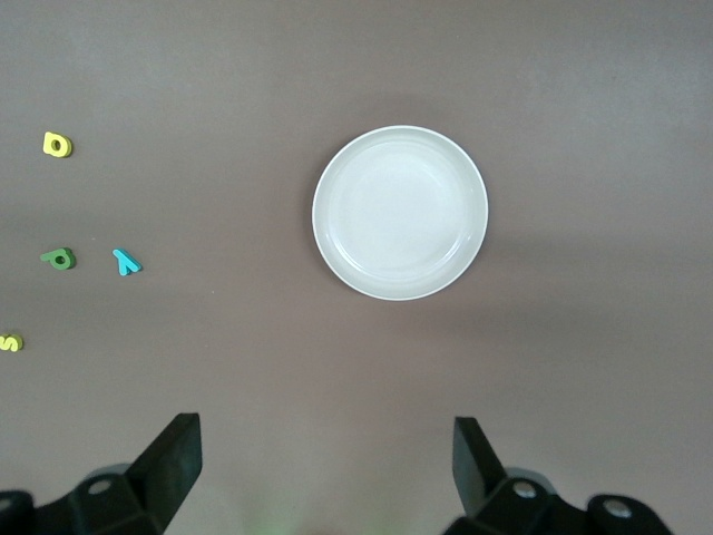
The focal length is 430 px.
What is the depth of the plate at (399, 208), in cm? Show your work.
True span ~ 19.7 cm
Edges: (312, 213), (487, 213)
Apparent span = 487 - 312 = 175 px
Distance from the camera = focal length * true span / apparent span = 430 * 19.7 / 175 = 48.4 cm
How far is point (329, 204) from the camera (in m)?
0.491
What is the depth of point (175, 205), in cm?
49.9
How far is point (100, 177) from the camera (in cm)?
48.9
